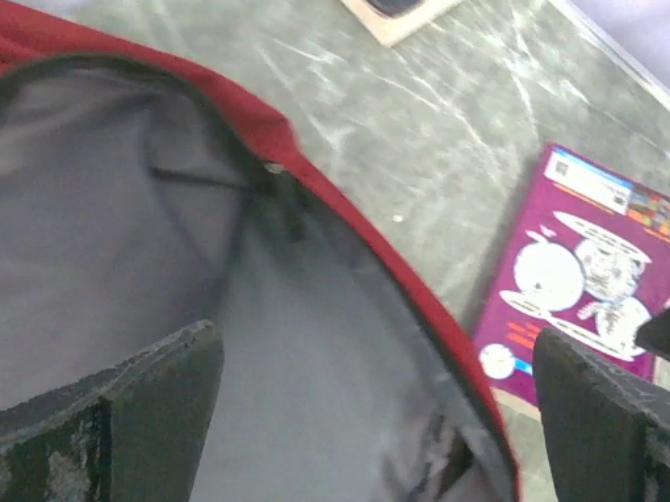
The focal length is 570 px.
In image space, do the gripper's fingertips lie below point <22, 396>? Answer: No.
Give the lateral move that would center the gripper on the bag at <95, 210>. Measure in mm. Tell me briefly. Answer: The off-center distance of the bag at <95, 210> from the gripper centerline is 146 millimeters left.
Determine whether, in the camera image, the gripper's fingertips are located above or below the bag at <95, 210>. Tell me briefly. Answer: In the camera image, the gripper's fingertips are below the bag at <95, 210>.
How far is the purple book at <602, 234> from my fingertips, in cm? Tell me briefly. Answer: Measured at the fingertips, my distance to the purple book at <602, 234> is 31.2 centimeters.
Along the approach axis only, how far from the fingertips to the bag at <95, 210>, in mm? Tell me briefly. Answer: Along the tool axis, the bag at <95, 210> sits beyond the tool tip by 117 millimeters.
